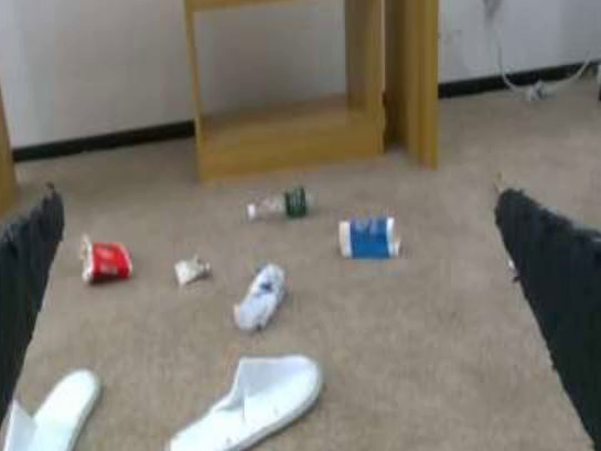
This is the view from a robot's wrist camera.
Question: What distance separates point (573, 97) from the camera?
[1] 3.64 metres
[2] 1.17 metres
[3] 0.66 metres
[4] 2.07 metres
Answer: 4

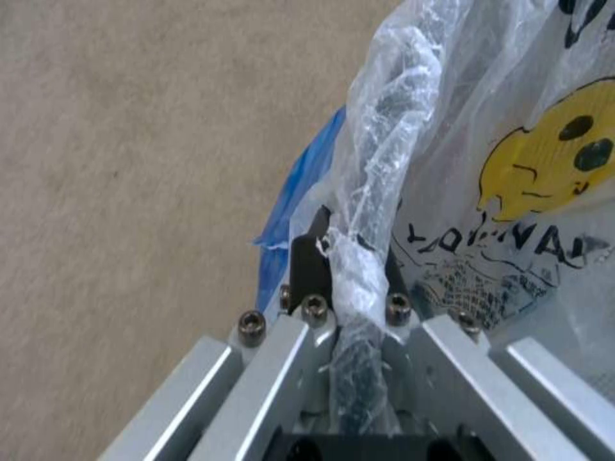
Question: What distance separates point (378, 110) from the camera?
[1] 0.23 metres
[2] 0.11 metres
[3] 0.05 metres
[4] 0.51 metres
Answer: 2

